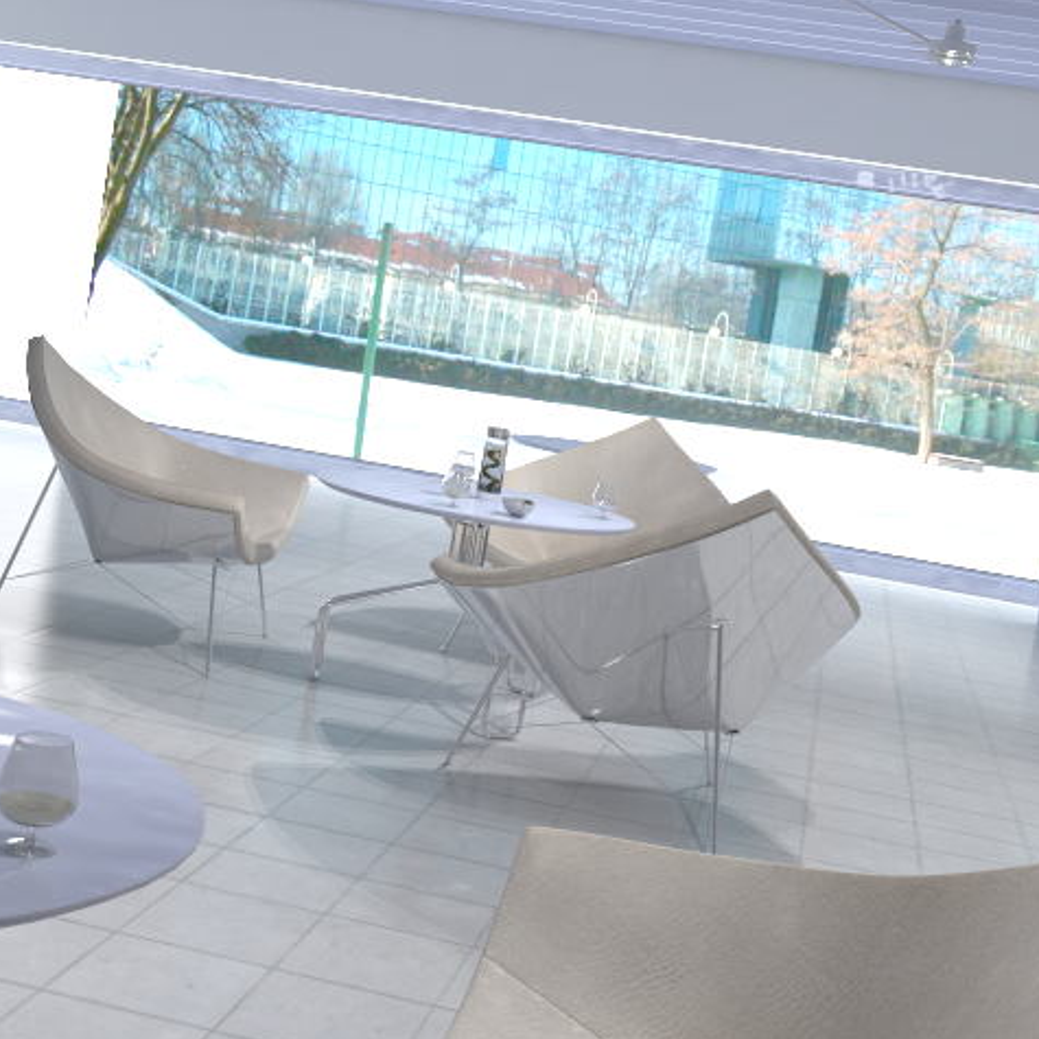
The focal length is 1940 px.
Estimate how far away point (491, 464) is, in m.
4.933
